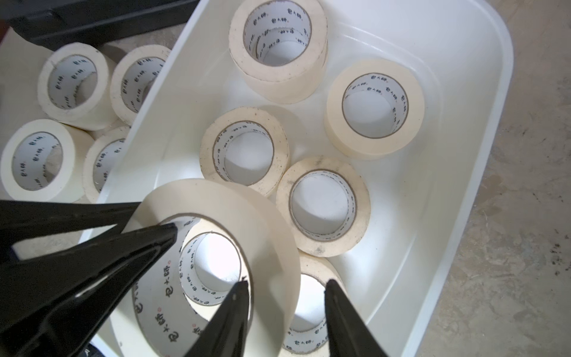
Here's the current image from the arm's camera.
If an outpainting tool extended the scene outward past the removed art tape roll @ 377,76, away from the cream masking-tape roll @ 137,70, which border would grow, left or right?
Right.
Suppose a light puff of air blows the removed art tape roll @ 377,76 slightly toward the camera's right. Do the removed art tape roll @ 377,76 and the cream masking-tape roll @ 137,70 end up further apart or closer together?
Further apart.
